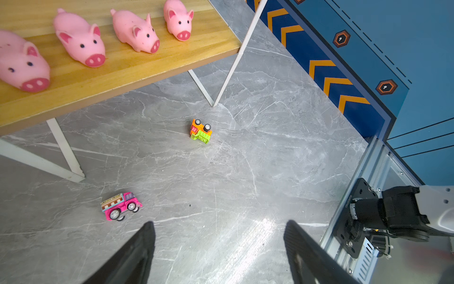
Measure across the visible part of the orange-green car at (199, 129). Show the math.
Physical size ≈ 4.3 cm
Edges: (191, 127), (211, 134)
Size in pixels = √((211 - 191)² + (134 - 127)²) = 21 px
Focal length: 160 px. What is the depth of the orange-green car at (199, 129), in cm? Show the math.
Distance from the camera = focal length × physical size / size in pixels = 160 × 4.3 / 21 = 32.8 cm
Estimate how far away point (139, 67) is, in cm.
17.8
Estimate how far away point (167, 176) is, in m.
0.300
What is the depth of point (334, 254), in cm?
35.5
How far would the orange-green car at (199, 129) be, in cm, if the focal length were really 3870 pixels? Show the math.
Distance from the camera = focal length × physical size / size in pixels = 3870 × 4.3 / 21 = 792.4 cm
